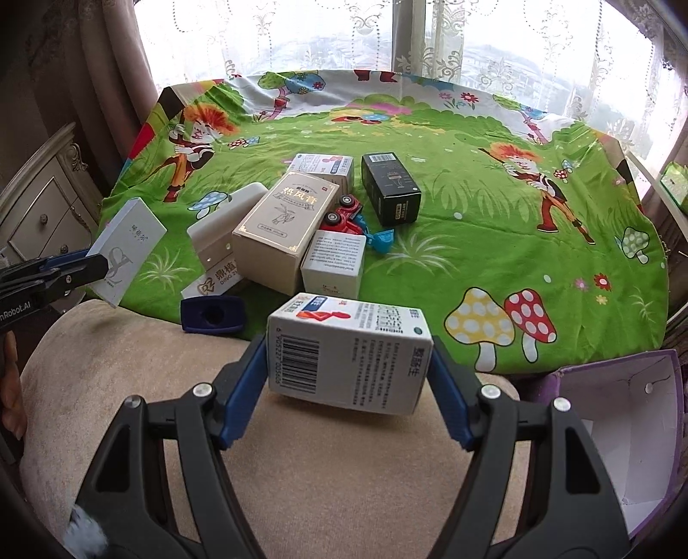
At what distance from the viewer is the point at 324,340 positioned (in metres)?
0.100

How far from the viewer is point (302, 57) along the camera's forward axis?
508mm

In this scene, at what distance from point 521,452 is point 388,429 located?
0.224 feet

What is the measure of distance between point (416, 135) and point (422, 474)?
462 millimetres

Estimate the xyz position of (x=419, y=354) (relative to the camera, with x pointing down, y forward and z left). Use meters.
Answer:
(0.034, 0.096, -0.028)

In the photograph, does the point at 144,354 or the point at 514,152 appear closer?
the point at 144,354

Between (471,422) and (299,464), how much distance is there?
70 millimetres

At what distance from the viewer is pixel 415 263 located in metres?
0.235

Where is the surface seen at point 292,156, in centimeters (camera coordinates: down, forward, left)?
(-16.4, 36.1, 8.2)

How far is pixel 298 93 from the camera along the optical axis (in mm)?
521

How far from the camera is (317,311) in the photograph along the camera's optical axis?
11.3cm

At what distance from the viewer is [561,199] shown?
12.15 inches

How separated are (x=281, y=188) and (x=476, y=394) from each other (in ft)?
0.653

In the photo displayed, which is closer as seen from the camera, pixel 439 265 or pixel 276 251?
pixel 276 251

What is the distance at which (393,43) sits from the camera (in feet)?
1.530

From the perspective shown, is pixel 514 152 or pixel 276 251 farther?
pixel 514 152

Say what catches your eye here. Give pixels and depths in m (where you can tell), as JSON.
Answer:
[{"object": "black box", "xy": [391, 189], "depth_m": 0.240}, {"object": "beige box", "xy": [284, 228], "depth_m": 0.182}, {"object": "cabinet", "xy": [43, 206]}, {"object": "red toy car", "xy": [344, 213], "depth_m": 0.231}, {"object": "dark blue holder", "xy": [212, 313], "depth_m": 0.174}, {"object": "beige cushion", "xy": [129, 365], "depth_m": 0.113}]

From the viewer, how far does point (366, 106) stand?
0.505m
